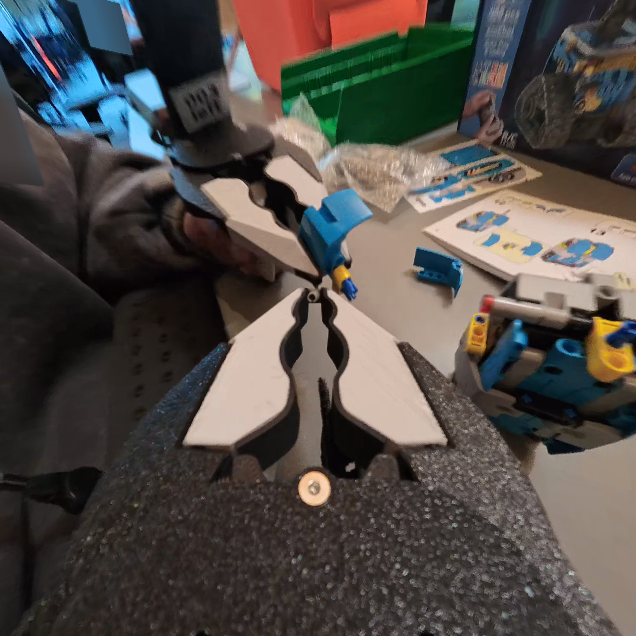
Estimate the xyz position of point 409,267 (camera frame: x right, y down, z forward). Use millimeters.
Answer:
(95, -53, 279)

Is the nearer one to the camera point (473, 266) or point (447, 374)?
point (447, 374)

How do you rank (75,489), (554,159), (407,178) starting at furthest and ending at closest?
1. (554,159)
2. (407,178)
3. (75,489)

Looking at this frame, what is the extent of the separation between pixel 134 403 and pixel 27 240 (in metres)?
0.18

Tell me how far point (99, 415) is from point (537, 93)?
0.60 meters

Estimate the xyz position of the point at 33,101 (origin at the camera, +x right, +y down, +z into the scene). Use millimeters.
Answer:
(-2864, -2184, 2687)

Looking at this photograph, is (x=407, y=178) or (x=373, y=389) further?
(x=407, y=178)

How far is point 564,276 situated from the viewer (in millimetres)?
221

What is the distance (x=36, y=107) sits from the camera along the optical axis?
273.4cm

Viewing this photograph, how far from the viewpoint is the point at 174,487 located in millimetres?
55

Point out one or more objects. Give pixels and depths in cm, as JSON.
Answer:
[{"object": "yellow-and-blue pin", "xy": [344, 280], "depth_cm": 14.0}]

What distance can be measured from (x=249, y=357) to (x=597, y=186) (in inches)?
17.54

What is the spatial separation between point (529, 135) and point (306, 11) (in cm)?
43.2

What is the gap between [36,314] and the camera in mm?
229

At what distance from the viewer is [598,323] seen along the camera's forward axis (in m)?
0.09

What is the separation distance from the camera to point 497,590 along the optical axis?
0.04m

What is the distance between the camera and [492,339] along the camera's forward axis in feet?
0.42

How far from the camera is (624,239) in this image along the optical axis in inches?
9.15
